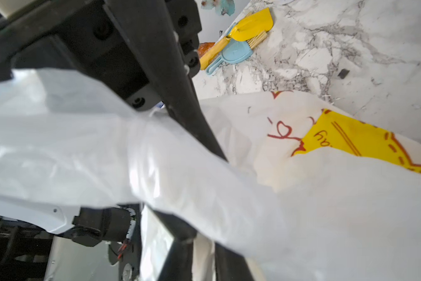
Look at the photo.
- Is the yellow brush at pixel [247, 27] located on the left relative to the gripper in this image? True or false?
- False.
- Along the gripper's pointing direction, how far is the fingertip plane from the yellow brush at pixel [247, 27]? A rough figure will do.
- About 16 in.
